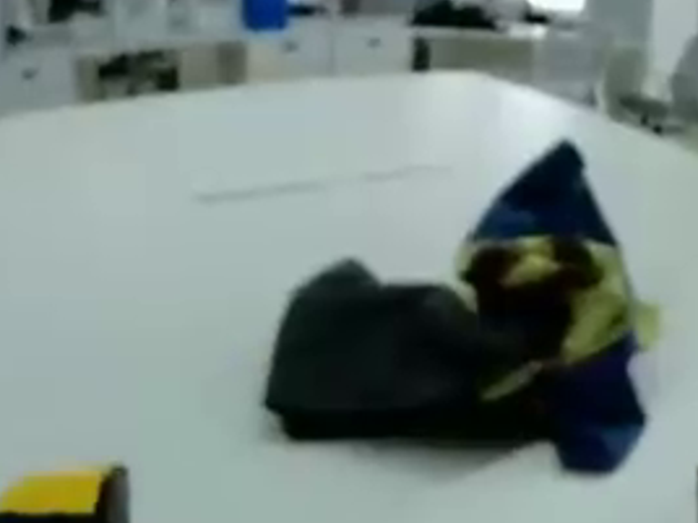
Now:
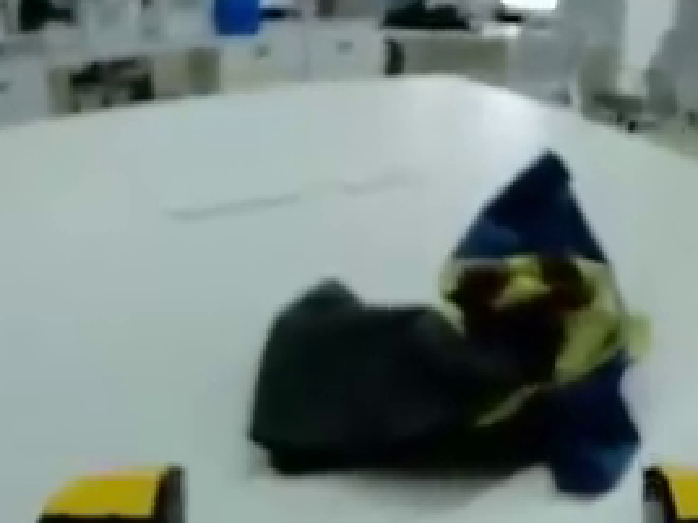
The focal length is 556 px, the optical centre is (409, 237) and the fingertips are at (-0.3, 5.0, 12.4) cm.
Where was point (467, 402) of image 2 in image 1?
[475, 375]
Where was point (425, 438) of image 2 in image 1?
[434, 409]
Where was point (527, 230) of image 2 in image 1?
[541, 213]
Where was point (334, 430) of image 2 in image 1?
[346, 398]
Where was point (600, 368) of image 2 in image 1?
[607, 348]
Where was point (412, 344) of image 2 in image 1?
[424, 319]
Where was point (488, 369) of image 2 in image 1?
[497, 344]
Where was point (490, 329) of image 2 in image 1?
[501, 306]
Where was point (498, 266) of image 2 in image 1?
[511, 246]
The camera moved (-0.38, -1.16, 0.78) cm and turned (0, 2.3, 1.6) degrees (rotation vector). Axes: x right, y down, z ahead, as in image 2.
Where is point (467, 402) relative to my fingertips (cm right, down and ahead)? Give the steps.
Match in image 1: (475, 375)
Lens distortion: small
Corrected for the turn = (475, 375) rotated by (0, -2.3, -1.6) degrees = (456, 373)
Parallax in y = 373 - 402 = -29 px
Pixels from centre = 373 - 237 = 136 px
Depth = (focal length * move down - pixels from centre * move ahead) / parallax = (556 * (-1.16) - 136 * 0.78) / (-29) = (-644.96 - 106.08) / (-29) = -751.04 / (-29) = 25.9 cm
Right of the camera ≈ 2.8 cm
Down from the camera ≈ 7.9 cm
Offset = (right, down, depth) - fingertips = (2.8, 7.9, 25.9) - (-0.3, 5.0, 12.4) = (3.1, 2.9, 13.5) cm
Is that point where the fingertips would close? no
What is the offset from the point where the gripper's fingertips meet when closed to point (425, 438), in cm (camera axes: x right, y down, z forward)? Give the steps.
Match in image 1: (434, 409)
Lens distortion: too large to triangulate
Estimated depth ≈ 24.1 cm
Right of the camera ≈ 0.7 cm
Down from the camera ≈ 9.1 cm
Offset = (right, down, depth) - fingertips = (0.7, 9.1, 24.1) - (-0.3, 5.0, 12.4) = (1.0, 4.1, 11.7) cm
Is that point where the fingertips would close? no
